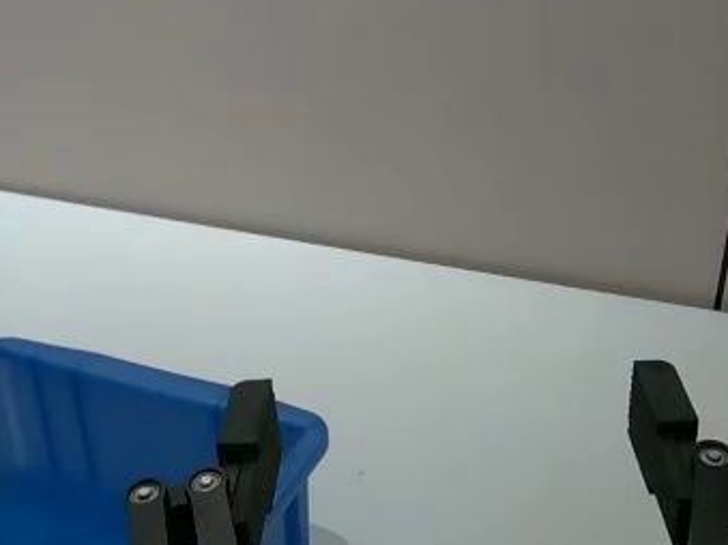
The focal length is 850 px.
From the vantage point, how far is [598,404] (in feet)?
1.564

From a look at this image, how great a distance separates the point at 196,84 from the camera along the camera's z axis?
631 millimetres

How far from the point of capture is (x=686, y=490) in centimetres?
14.2

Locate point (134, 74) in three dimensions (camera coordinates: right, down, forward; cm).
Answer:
(-17.4, -15.2, 64.5)

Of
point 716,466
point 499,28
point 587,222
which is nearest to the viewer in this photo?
point 716,466

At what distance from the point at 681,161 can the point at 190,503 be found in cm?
45.5

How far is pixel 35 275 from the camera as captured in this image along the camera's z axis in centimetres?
61.1

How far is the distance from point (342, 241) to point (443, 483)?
0.259 meters

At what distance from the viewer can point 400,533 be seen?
402mm

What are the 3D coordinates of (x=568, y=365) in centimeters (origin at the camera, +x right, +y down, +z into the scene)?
(12.2, 5.5, 50.6)

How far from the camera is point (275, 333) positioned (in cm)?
54.5

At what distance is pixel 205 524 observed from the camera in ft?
0.462

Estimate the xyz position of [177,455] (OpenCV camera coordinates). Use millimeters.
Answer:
(-82, 80, 394)

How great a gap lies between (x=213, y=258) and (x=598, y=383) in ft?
0.949

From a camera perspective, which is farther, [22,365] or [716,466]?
[22,365]

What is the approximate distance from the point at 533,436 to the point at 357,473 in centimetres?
9.6

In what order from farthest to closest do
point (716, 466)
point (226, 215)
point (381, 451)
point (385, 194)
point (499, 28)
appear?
point (226, 215) → point (385, 194) → point (499, 28) → point (381, 451) → point (716, 466)

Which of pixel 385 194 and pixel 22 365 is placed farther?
pixel 385 194

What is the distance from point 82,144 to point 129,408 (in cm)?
36.8

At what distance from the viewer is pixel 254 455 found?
156 mm

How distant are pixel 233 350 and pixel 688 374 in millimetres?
273

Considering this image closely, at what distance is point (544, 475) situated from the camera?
0.431 metres

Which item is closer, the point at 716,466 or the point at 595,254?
the point at 716,466
